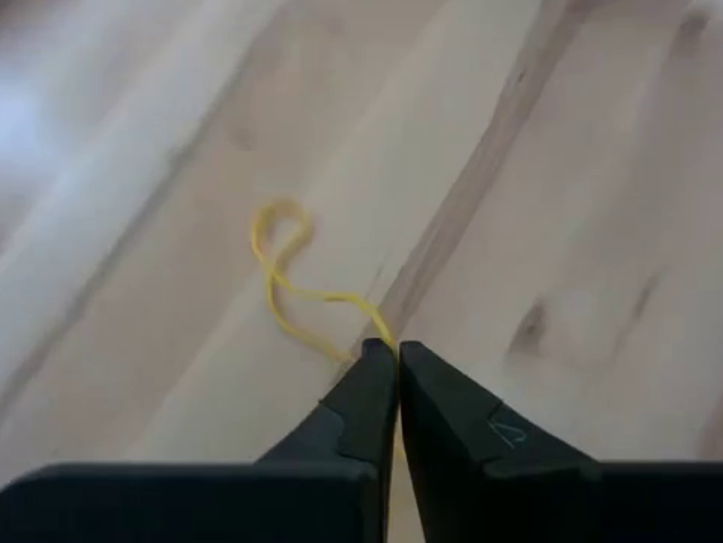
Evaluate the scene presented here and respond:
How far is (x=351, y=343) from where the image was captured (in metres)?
0.165

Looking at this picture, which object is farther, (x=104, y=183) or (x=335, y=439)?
(x=104, y=183)

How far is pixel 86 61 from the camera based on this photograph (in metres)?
0.201

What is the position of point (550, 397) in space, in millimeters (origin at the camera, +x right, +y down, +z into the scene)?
(61, 41, 158)

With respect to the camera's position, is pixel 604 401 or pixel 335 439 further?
pixel 604 401

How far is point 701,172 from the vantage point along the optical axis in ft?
0.587

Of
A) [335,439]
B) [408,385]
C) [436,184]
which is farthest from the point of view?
[436,184]

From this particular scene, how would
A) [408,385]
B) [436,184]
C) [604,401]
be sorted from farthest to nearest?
[436,184], [604,401], [408,385]

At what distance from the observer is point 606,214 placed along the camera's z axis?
0.175 metres

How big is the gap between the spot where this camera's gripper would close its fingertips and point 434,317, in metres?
0.060

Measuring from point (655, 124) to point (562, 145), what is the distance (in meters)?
0.037

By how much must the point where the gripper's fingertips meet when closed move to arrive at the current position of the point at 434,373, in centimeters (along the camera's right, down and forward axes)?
(0.5, -0.2, -2.2)

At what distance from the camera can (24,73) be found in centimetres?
19.9

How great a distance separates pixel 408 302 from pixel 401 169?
0.051 m

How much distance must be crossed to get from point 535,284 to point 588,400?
0.041 m

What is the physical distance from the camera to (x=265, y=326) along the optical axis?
167 millimetres

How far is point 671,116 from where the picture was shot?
18.6cm

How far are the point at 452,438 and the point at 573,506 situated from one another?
0.095 feet

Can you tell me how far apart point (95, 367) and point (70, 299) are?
0.089ft

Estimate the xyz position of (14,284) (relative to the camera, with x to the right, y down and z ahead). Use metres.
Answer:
(-0.126, 0.005, 0.173)

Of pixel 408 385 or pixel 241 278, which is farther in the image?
pixel 241 278

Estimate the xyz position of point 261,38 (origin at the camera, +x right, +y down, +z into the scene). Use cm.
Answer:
(-4.2, -9.6, 20.1)

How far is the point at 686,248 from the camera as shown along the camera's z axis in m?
0.171

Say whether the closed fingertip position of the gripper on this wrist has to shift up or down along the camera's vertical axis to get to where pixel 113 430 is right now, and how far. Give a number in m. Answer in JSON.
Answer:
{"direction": "down", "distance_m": 0.032}

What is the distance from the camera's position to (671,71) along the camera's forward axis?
0.191 metres

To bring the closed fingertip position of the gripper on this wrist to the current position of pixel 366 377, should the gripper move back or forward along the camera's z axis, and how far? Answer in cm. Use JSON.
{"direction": "back", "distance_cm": 2.5}
